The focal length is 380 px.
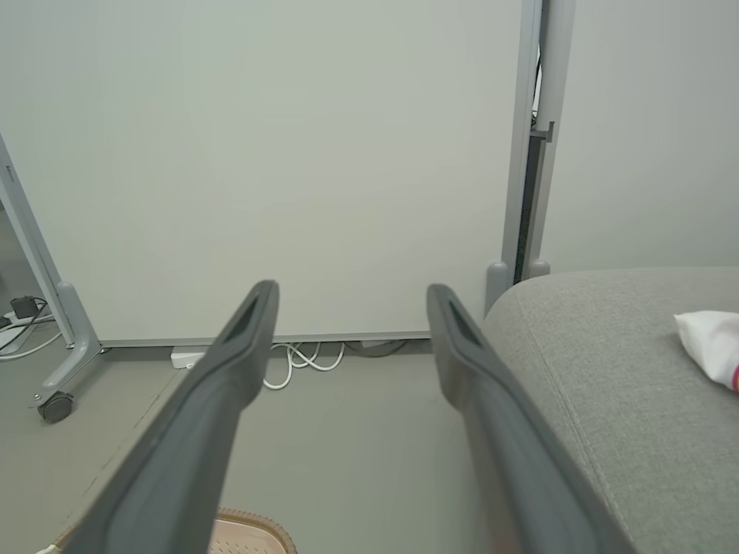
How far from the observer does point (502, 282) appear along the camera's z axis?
0.767m

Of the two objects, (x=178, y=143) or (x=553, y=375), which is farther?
(x=178, y=143)

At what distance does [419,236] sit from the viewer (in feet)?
2.409

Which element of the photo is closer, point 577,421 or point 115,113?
point 577,421

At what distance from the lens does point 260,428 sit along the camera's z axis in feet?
2.373

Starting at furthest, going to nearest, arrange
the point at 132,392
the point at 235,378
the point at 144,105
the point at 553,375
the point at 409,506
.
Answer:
the point at 132,392 > the point at 144,105 > the point at 409,506 > the point at 553,375 > the point at 235,378

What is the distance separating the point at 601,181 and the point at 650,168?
81 mm

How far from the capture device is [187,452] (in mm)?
61

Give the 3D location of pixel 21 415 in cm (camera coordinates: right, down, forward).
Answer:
(-77.3, 30.8, 78.4)

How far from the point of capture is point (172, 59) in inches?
23.89

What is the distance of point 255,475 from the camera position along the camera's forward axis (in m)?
0.634

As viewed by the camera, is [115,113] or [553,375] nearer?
[553,375]

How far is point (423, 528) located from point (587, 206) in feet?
2.000

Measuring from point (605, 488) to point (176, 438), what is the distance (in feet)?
0.919

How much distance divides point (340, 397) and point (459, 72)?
2.111 feet

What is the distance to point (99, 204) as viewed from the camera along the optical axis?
727mm

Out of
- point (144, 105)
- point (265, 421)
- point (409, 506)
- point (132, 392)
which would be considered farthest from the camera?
point (132, 392)

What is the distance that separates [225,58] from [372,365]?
2.201 ft

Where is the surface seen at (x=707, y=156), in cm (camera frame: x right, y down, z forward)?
(58.0, -20.7, 63.9)

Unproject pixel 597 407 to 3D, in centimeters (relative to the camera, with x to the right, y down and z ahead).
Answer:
(17.5, 10.0, 29.0)

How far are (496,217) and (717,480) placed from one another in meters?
0.548

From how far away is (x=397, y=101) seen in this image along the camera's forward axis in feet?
2.057

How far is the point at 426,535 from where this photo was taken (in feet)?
1.761
